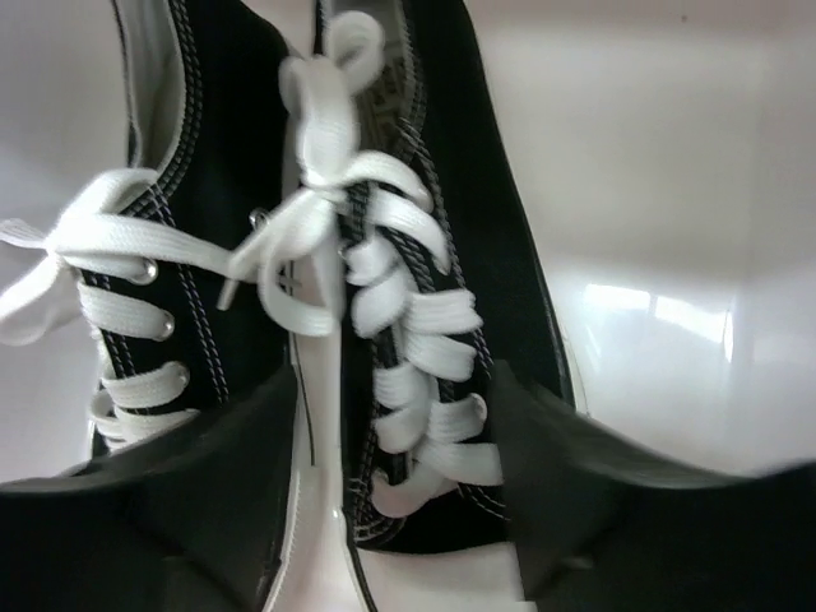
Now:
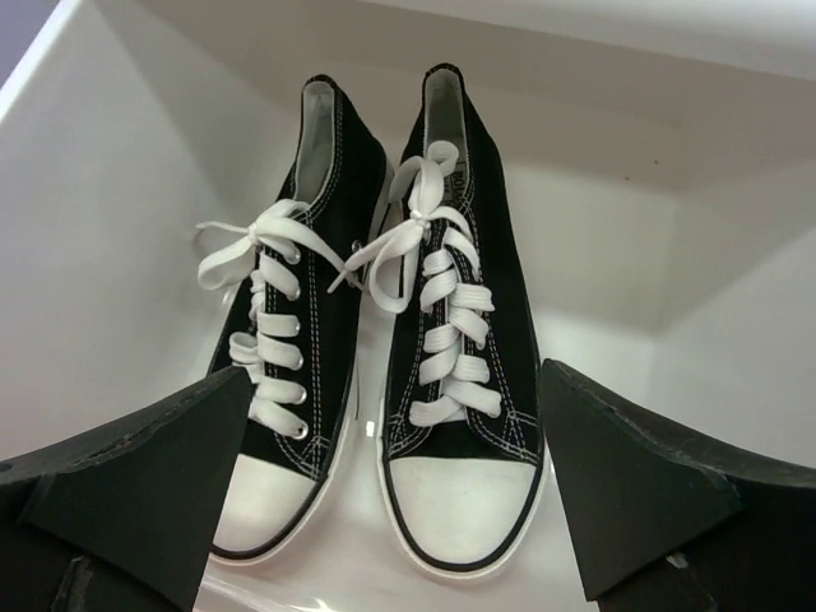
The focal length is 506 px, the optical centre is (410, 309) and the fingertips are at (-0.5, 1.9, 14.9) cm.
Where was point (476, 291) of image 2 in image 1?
[444, 304]
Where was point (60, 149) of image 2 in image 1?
out of view
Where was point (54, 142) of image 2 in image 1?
out of view
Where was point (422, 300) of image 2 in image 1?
[359, 323]
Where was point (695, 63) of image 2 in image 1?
out of view
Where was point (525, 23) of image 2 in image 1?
out of view
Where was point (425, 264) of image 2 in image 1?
[353, 261]
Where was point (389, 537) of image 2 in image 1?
out of view
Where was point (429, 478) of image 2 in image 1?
[413, 584]
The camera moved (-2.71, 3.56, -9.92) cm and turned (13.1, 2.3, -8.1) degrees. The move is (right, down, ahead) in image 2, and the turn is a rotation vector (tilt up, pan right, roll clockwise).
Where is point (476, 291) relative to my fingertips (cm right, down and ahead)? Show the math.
Match in image 1: (444, 304)
Lens distortion: small
Corrected for the turn = (444, 304) rotated by (-13.1, -2.3, 8.1) degrees = (416, 425)
Shift in y = 425 − 291 = 134 px
Pixels from centre = 425 − 309 = 116 px
Depth = (focal length × move down − pixels from centre × move ahead) / shift = (506 × 3.56 − 116 × (-9.92)) / 134 = (1801.36 − (-1150.72)) / 134 = 2952.08 / 134 = 22.0 cm
Right of the camera = (x − centre x) × depth / focal length = (476 − 410) × 22.0 / 506 = 2.9 cm
Down from the camera = (y − centre y) × depth / focal length = (291 − 309) × 22.0 / 506 = -0.8 cm
From the fingertips = (right, down, depth) − fingertips = (2.9, -0.8, 22.0) − (-0.5, 1.9, 14.9) = (3.4, -2.7, 7.1) cm
Would the fingertips close on that exact spot? no
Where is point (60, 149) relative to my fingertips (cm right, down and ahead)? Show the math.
Match in image 1: out of view, so can't triangulate
Depth by eye ≈ 18.7 cm
Right of the camera ≈ -13.1 cm
Down from the camera ≈ -6.0 cm
From the fingertips = (right, down, depth) − fingertips = (-13.1, -6.0, 18.7) − (-0.5, 1.9, 14.9) = (-12.6, -7.9, 3.8) cm
Would the fingertips close on that exact spot? no
